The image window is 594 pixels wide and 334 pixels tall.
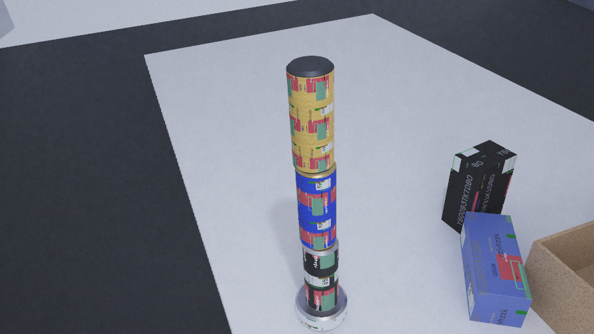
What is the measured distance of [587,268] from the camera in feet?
2.508

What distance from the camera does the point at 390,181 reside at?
1003 mm

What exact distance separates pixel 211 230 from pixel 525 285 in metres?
0.579

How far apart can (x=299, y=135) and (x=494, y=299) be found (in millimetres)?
411

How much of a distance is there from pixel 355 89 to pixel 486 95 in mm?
398

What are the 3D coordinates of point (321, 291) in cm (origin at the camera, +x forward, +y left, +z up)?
(65.1, -3.7, -18.8)

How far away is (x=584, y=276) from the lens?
2.463 ft

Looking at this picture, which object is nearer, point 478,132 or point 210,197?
point 210,197

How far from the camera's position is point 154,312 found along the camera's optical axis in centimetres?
152.4

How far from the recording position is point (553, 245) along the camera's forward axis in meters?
0.684

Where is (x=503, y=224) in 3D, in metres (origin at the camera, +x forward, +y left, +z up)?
(0.768, -0.367, -0.103)

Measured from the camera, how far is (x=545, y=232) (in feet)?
2.768

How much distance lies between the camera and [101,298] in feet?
5.201

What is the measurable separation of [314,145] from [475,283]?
377mm

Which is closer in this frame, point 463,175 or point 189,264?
point 463,175

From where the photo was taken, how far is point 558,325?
0.660 metres

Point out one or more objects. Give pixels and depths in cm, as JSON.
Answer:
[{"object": "box", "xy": [478, 182], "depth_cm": 76.4}, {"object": "can", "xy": [311, 113], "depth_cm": 47.8}]

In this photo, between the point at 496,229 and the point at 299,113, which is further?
the point at 496,229
